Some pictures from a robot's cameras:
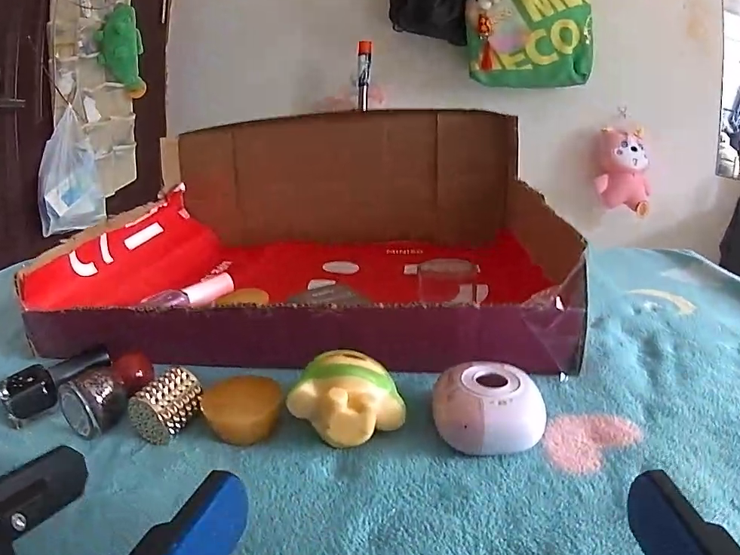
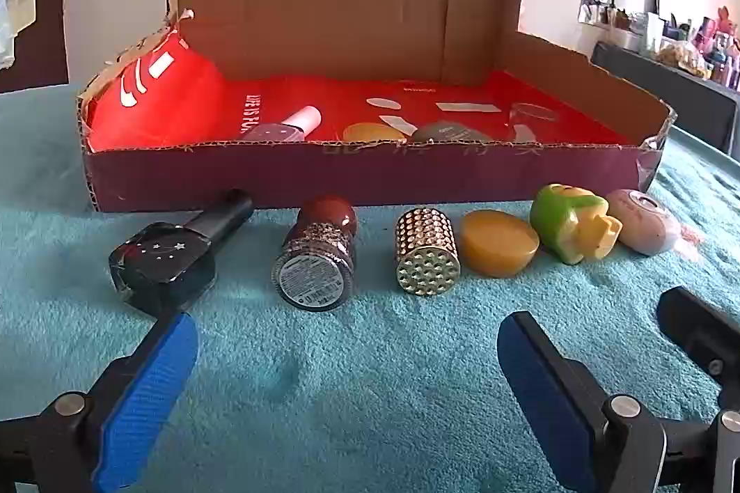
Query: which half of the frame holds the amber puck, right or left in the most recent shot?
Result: right
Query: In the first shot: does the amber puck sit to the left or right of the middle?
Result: left
